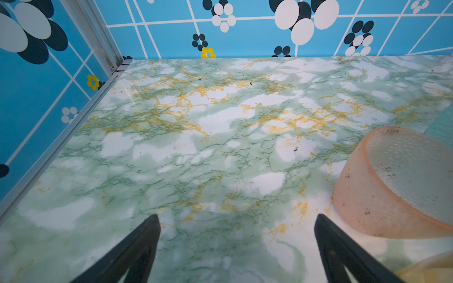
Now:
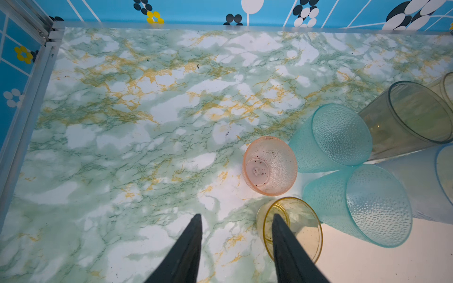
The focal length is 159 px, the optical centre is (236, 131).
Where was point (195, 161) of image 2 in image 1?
[255, 183]
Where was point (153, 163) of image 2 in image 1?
[197, 181]
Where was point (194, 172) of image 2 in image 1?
[254, 199]
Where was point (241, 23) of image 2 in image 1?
[289, 55]
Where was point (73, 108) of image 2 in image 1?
[118, 117]
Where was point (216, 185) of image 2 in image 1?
[292, 222]
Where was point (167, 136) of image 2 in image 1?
[216, 148]
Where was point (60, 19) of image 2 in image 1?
[130, 58]
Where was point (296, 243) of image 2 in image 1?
on the gripper
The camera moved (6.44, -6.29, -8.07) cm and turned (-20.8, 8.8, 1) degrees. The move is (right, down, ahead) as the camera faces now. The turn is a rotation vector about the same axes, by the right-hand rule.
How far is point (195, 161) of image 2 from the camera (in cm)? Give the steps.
Match in image 1: (255, 183)
Lens distortion: small
Corrected for the turn = (255, 183) rotated by (20.8, -8.8, -1) degrees = (230, 123)
Parallax in y = 123 - 161 = -38 px
Pixels from centre = 123 - 131 = -8 px
Depth = (focal length * move down - pixels from centre * move ahead) / parallax = (159 * (-6.29) - (-8) * (-8.07)) / (-38) = (-1000.11 - 64.56) / (-38) = -1064.67 / (-38) = 28.0 cm
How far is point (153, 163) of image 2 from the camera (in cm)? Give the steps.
Match in image 1: (197, 181)
Lens distortion: small
Corrected for the turn = (197, 181) rotated by (20.8, -8.8, -1) degrees = (173, 123)
Parallax in y = 123 - 163 = -40 px
Pixels from centre = 123 - 131 = -8 px
Depth = (focal length * move down - pixels from centre * move ahead) / parallax = (159 * (-6.29) - (-8) * (-8.07)) / (-40) = (-1000.11 - 64.56) / (-40) = -1064.67 / (-40) = 26.6 cm
